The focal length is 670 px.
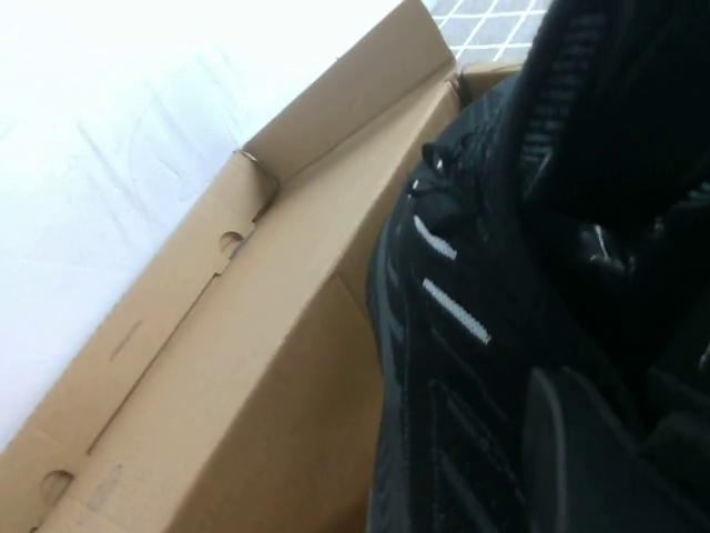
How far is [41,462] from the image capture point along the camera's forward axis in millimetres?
385

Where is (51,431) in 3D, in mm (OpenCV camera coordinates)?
(-172, 86, 390)

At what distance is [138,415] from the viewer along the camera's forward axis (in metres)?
0.363

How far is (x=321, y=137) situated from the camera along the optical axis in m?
0.429

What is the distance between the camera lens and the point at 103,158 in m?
0.407

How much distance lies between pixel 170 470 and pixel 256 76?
1.040 feet

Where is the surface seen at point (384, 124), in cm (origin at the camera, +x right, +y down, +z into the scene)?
(1.8, -8.6, 36.9)

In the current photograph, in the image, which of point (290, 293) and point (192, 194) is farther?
point (192, 194)

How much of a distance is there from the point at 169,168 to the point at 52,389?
0.508 ft

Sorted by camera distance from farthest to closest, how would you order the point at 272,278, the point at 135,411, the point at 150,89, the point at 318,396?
1. the point at 150,89
2. the point at 135,411
3. the point at 272,278
4. the point at 318,396

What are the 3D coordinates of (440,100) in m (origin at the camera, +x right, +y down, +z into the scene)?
(0.044, -0.089, 0.333)

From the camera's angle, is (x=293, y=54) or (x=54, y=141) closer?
(x=54, y=141)

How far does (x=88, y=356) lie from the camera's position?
0.407 metres

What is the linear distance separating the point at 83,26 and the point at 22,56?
0.041m

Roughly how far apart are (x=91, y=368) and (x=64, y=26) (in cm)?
19.6

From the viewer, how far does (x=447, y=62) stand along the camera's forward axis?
342 mm

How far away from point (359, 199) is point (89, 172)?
181 millimetres

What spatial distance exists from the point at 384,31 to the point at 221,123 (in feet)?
0.528

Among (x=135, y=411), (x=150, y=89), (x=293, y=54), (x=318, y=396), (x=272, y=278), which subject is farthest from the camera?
(x=293, y=54)

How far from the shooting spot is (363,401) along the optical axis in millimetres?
312

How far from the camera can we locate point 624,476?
0.081 meters

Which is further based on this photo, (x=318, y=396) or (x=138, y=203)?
(x=138, y=203)

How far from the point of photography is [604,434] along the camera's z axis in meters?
0.088
